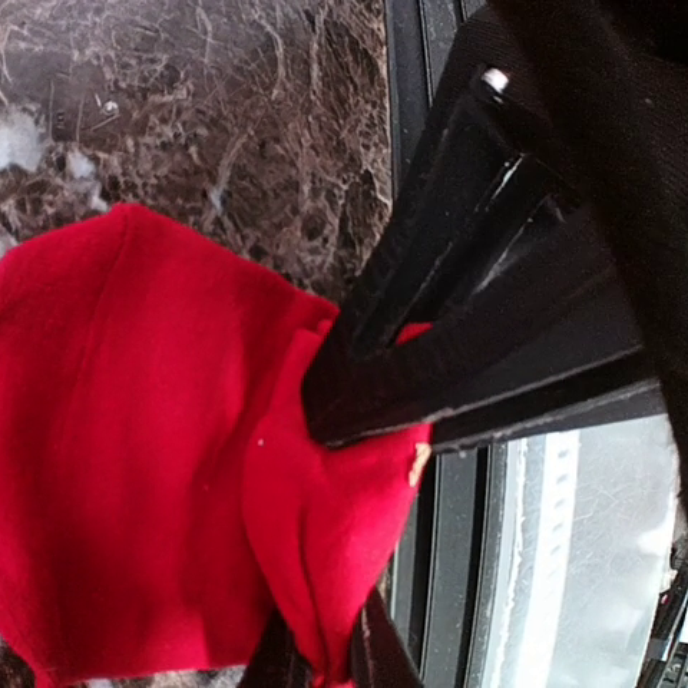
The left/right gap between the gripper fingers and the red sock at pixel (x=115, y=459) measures 3.4 centimeters left.
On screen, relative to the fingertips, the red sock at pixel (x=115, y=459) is higher.
